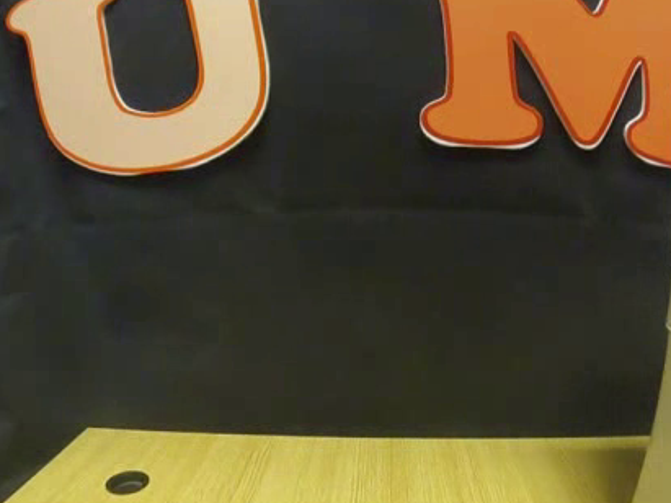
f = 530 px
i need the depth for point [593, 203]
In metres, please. around 0.488 m
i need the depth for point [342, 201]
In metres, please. around 0.502 m
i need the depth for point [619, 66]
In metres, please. around 0.441 m
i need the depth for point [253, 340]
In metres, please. around 0.550 m
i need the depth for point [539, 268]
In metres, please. around 0.512 m
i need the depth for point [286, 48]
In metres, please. around 0.457 m
